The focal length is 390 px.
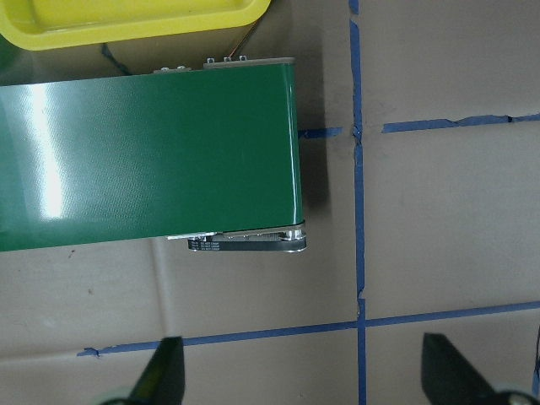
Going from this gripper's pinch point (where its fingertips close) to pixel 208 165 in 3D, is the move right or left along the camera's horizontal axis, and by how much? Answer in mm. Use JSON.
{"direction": "left", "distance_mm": 72}

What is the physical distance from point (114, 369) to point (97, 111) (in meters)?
0.325

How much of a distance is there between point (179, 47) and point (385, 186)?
0.891ft

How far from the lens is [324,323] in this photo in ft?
1.601

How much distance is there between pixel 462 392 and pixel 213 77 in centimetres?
30.3

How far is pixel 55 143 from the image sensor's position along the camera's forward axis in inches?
13.69

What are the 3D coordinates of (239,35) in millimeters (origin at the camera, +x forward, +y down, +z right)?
(402, -170, -37)

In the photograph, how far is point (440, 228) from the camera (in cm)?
46.8

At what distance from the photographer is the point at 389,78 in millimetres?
423

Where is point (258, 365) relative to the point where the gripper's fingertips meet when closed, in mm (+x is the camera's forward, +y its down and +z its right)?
(337, 151, -32)

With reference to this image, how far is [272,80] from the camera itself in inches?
13.70

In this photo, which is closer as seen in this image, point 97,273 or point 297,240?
point 297,240

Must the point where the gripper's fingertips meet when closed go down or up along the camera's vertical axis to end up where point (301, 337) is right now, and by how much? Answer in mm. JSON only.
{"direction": "down", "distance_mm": 114}

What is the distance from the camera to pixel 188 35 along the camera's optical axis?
400 mm

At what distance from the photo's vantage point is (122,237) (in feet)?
1.219

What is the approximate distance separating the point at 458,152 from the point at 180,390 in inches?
16.19

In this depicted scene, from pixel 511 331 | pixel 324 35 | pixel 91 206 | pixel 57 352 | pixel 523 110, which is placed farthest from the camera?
pixel 511 331

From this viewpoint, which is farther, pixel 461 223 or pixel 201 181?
pixel 461 223

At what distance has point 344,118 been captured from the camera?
1.410ft

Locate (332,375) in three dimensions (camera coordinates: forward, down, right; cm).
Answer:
(50.6, 22.8, 7.4)

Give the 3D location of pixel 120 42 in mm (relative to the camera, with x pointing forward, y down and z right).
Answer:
(397, -160, -158)

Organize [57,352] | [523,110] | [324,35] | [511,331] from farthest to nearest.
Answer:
[511,331]
[57,352]
[523,110]
[324,35]

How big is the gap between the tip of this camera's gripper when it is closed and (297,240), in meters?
0.229

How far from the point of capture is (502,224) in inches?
18.58

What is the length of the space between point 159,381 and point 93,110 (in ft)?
0.958

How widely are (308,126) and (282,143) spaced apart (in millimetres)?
79

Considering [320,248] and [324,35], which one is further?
[320,248]
